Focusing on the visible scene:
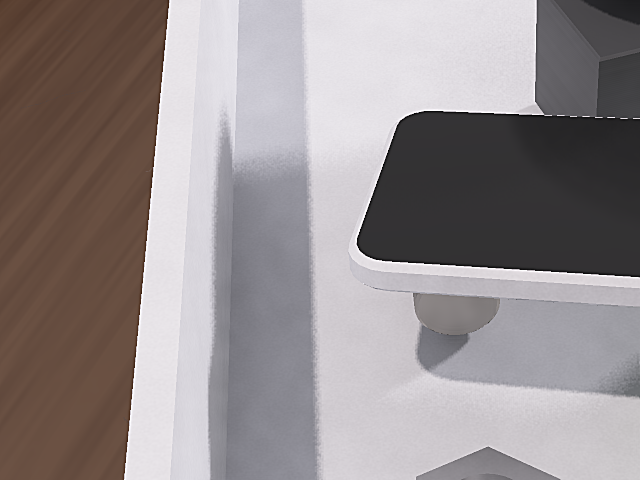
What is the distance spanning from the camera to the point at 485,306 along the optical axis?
0.38 m

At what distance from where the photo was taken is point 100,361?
0.40 m

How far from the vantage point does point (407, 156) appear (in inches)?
14.79

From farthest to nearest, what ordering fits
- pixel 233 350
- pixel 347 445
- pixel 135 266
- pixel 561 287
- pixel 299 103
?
1. pixel 299 103
2. pixel 135 266
3. pixel 233 350
4. pixel 347 445
5. pixel 561 287

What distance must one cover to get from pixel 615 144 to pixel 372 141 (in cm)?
10.4

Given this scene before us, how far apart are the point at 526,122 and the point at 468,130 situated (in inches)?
0.60

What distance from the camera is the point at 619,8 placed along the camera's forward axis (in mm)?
424

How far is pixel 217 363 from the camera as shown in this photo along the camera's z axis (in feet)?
1.19

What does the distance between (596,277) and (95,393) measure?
0.455 feet

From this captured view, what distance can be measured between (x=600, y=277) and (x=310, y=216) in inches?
4.92

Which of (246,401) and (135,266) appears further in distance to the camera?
(135,266)

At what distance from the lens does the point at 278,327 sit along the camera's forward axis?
39.9 cm

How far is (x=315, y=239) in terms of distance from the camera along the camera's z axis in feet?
1.40

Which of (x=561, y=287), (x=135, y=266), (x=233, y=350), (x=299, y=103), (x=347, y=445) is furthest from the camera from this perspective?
(x=299, y=103)

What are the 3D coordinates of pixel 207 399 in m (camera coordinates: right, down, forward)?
(-0.025, 0.036, 0.336)

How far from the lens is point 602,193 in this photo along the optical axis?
0.35m

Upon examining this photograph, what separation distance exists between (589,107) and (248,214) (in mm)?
103

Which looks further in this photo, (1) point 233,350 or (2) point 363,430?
(1) point 233,350

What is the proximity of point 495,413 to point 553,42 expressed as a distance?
124 mm

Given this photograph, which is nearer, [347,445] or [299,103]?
[347,445]

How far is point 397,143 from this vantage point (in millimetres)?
381

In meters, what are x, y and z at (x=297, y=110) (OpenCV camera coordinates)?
(-0.007, -0.041, 0.474)

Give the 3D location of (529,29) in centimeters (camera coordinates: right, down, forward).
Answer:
(7.0, -7.0, 49.9)
